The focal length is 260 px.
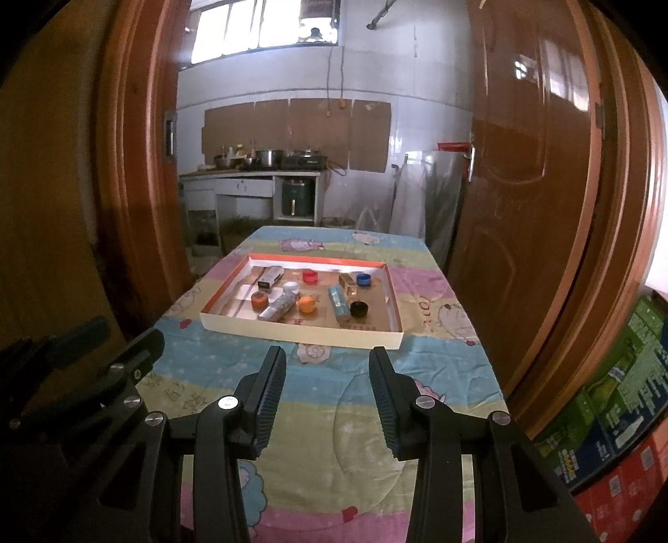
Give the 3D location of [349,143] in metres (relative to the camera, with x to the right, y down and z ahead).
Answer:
(0.174, -1.254, 2.026)

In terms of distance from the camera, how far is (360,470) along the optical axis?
0.662 ft

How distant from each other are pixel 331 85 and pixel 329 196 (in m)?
1.068

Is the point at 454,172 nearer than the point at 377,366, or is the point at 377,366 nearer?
the point at 377,366

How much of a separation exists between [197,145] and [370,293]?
102.75 inches

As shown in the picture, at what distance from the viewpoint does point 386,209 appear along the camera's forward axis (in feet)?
7.385

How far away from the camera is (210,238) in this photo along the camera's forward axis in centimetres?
212.4

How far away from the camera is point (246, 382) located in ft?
0.298

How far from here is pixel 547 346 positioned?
47.2cm

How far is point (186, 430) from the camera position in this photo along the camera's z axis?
0.211ft

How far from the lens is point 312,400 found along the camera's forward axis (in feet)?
0.910

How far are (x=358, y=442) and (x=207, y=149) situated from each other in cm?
274.4

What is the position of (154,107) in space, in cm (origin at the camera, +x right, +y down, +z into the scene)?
(-27.9, -28.4, 26.3)

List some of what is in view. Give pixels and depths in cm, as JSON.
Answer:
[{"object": "wooden door", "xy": [535, 201], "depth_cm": 51.6}]

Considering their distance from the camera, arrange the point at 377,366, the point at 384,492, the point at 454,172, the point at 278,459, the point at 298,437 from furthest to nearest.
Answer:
the point at 454,172, the point at 298,437, the point at 278,459, the point at 384,492, the point at 377,366

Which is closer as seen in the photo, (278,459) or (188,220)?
(278,459)

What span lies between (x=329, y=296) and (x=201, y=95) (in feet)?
8.965

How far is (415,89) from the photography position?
1696mm
